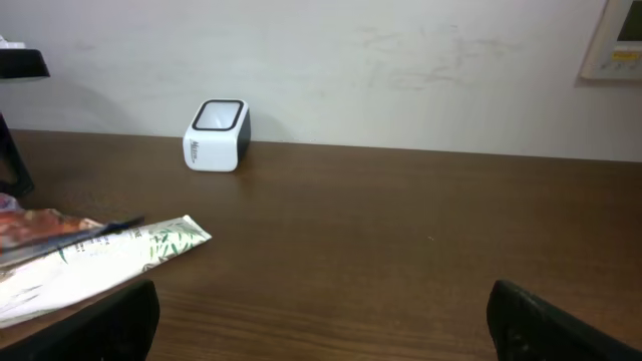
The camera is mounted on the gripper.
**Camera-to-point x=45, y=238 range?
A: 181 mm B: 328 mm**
B: 328 mm

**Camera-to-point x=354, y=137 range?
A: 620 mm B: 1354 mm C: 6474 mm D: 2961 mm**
A: 620 mm

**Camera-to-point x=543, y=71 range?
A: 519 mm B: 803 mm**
A: 519 mm

